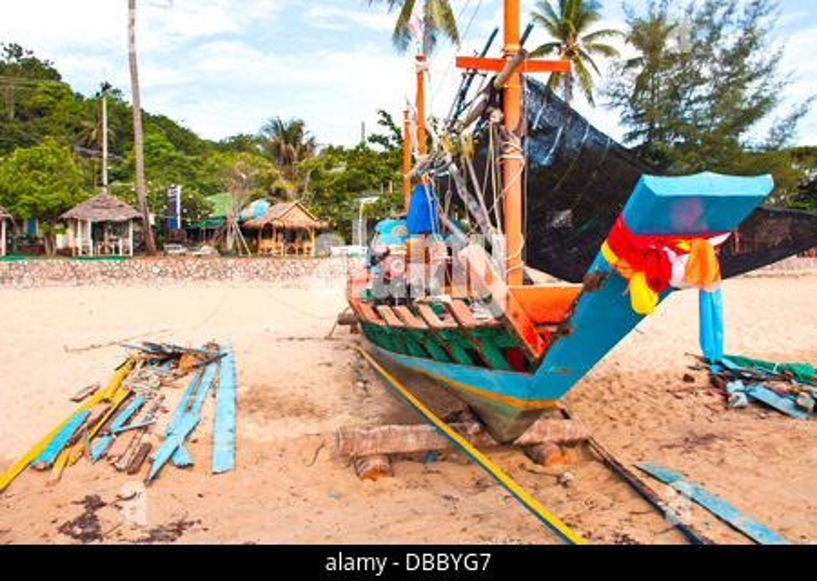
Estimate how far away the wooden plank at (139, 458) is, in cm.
411.5
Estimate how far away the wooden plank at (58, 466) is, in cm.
401.8
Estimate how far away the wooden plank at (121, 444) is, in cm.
432.4
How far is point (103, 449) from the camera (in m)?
4.328
